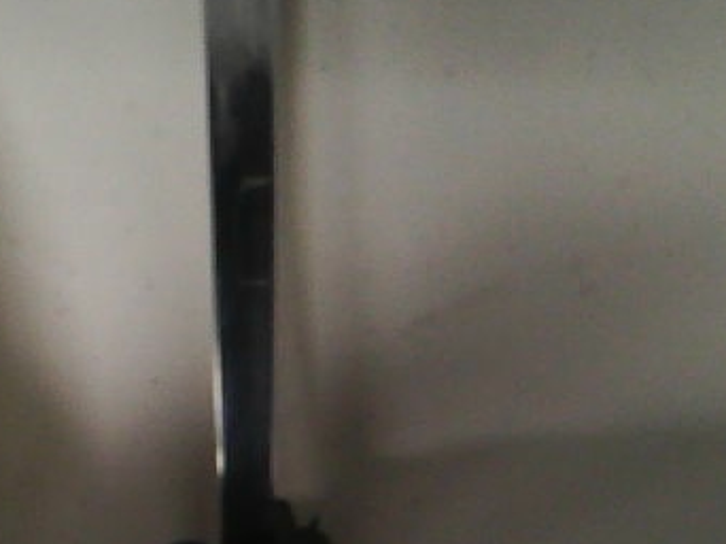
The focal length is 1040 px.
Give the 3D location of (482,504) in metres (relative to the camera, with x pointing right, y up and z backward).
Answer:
(0.014, -0.028, -0.125)

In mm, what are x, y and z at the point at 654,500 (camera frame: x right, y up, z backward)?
(34, -27, -126)

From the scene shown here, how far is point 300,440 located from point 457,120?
0.135 ft

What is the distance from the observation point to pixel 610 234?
123mm

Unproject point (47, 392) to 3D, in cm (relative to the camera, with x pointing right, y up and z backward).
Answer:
(-3.7, -1.4, -12.0)

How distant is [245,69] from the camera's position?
0.384 feet

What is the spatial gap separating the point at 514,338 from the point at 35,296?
0.184 feet

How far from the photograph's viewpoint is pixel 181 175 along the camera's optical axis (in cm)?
11.9

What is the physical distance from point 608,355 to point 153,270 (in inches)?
2.10

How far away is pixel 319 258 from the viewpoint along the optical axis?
0.121 metres

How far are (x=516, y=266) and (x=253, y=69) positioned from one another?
0.037m

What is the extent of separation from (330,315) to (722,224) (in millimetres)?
45

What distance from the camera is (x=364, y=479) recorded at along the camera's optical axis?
0.124m

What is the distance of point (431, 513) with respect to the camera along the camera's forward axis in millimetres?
125

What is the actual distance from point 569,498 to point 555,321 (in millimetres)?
21

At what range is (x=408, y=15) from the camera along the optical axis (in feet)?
0.392

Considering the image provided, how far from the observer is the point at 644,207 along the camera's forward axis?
0.404ft

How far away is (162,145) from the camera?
0.119 meters
